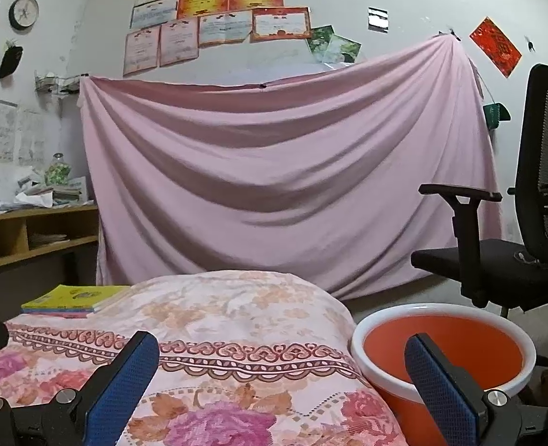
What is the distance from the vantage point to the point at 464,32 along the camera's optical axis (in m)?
1.136

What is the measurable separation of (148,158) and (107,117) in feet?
1.047

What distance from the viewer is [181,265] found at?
1186 mm

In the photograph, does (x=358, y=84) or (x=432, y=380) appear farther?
(x=358, y=84)

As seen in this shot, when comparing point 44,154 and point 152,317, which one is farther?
point 44,154

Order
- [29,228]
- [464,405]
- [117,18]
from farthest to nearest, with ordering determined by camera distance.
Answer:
[117,18] → [29,228] → [464,405]

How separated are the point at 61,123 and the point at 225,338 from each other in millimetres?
1628

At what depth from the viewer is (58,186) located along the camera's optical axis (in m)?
1.000

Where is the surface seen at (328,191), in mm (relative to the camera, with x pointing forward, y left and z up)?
(1174, -220, 128)

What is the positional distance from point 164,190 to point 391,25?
1359mm

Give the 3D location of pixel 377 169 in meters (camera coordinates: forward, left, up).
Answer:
(1.178, -0.434, 0.233)

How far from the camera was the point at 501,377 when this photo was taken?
0.282 metres

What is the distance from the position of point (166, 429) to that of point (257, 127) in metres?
1.143

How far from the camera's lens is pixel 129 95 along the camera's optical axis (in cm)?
115.7

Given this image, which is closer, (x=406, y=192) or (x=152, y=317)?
(x=152, y=317)

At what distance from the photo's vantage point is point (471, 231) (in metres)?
0.571

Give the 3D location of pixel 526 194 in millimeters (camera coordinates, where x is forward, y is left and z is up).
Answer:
(460, -544, 76)

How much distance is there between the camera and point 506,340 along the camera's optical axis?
0.316 m

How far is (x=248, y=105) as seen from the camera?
116.5cm

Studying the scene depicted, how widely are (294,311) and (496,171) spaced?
130.1cm

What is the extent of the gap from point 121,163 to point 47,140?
553mm

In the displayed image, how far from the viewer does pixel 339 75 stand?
1147 mm

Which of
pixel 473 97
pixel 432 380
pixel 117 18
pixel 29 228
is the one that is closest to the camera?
pixel 432 380
